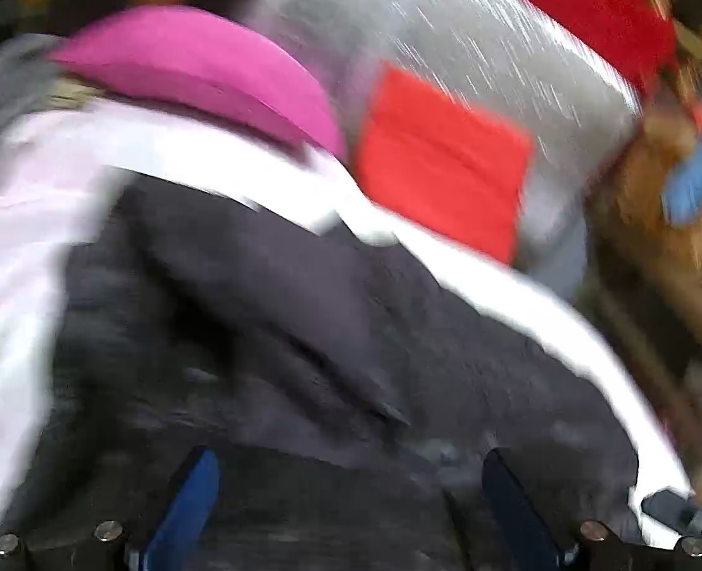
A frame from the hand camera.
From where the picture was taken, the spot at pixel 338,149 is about 46.7cm away.
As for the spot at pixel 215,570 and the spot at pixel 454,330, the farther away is the spot at pixel 454,330.
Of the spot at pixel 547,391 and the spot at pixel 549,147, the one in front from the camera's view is the spot at pixel 547,391.
